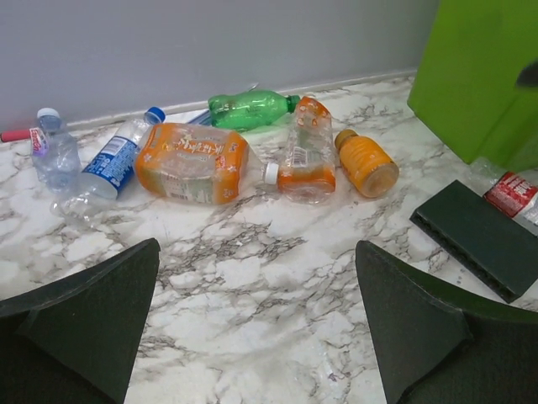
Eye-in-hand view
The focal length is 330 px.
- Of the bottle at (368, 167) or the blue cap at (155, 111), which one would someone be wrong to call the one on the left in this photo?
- The bottle
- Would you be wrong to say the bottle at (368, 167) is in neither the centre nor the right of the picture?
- Yes
